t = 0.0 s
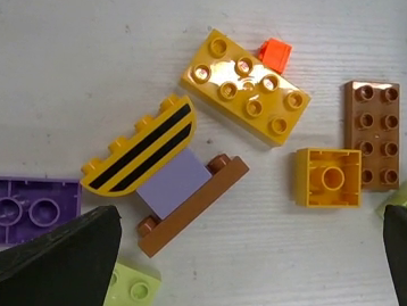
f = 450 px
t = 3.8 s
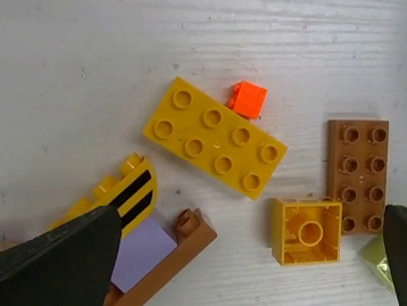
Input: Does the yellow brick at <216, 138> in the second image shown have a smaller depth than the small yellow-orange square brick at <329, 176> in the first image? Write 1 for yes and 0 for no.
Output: 1
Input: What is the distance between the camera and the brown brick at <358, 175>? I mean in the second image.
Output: around 9 inches
